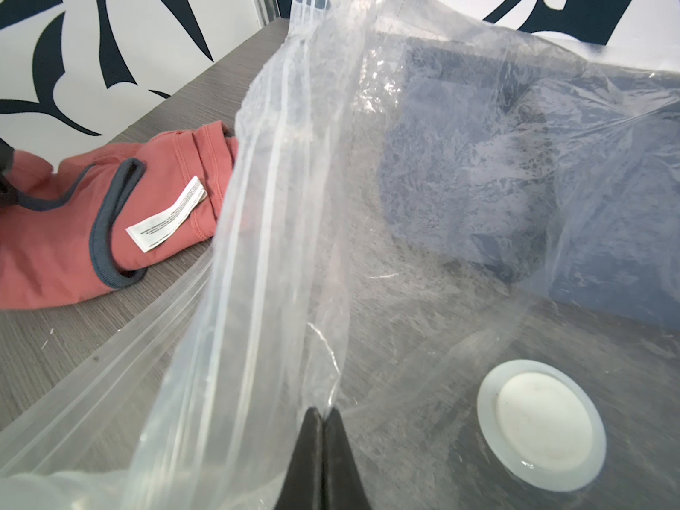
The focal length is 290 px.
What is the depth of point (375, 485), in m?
0.155
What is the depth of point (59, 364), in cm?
23.3
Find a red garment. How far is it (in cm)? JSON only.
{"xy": [15, 257], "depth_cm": 22.2}
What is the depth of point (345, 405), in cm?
17.9
